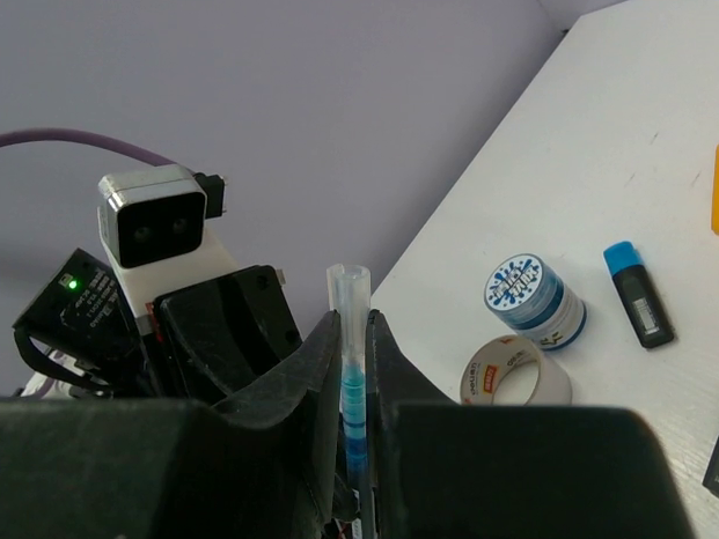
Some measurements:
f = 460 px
(1) Taking the spot at pixel x=422, y=389 as the closer one, how much farther is the spot at pixel x=666, y=272?
Options: 28 centimetres | 89 centimetres | 50 centimetres | 159 centimetres
Solution: 28 centimetres
(2) Tell me the distance between the camera and the spot at pixel x=673, y=464.
Options: 29 centimetres | 59 centimetres
Solution: 29 centimetres
(3) quick check: the spot at pixel x=469, y=258 or the spot at pixel x=448, y=71 closer to cam?
Options: the spot at pixel x=469, y=258 | the spot at pixel x=448, y=71
Solution: the spot at pixel x=469, y=258
(4) What distance separates the spot at pixel x=559, y=200 from the camera?
Options: 52 centimetres | 85 centimetres | 140 centimetres
Solution: 52 centimetres
(5) depth from camera for the spot at pixel x=455, y=467
Options: 2 centimetres | 1 centimetre | 3 centimetres | 6 centimetres
Solution: 3 centimetres
(6) need distance the spot at pixel x=666, y=272 to the spot at pixel x=455, y=467
Options: 8 centimetres | 42 centimetres | 24 centimetres | 13 centimetres
Solution: 42 centimetres
